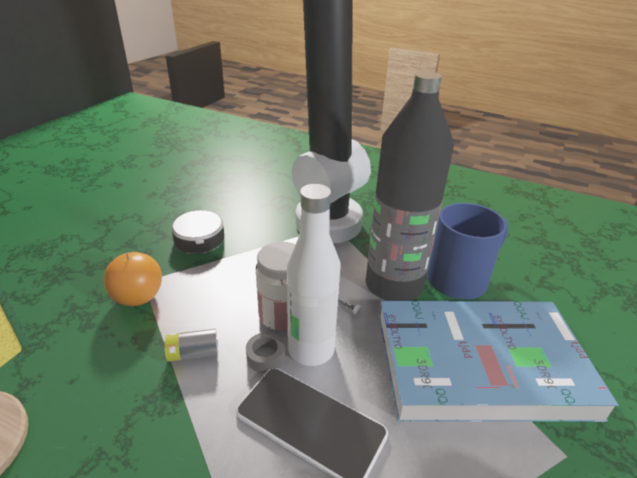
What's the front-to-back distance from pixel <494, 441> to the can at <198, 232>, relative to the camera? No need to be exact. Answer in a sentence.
Measured from the camera, the can at <198, 232> sits behind pixel <494, 441> by 0.24 m.
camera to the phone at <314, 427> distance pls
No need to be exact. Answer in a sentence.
The z-distance from the camera to the phone at <314, 427> is 0.49 m.
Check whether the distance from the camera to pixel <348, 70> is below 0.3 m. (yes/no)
no
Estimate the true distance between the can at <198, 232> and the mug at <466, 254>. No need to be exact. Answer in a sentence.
A straight line from the can at <198, 232> to the mug at <466, 254> would be 0.41 m long.
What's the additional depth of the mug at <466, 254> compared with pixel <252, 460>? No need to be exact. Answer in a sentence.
Along the depth axis, the mug at <466, 254> lies beyond pixel <252, 460> by 0.16 m.
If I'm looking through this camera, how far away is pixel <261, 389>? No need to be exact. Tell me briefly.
The camera depth at pixel <261, 389> is 0.53 m.
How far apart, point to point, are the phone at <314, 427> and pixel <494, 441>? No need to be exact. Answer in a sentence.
Pixel <494, 441> lies at a distance from the phone at <314, 427> of about 0.19 m.
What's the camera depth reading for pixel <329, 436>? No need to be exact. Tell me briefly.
Pixel <329, 436> is at a depth of 0.48 m.
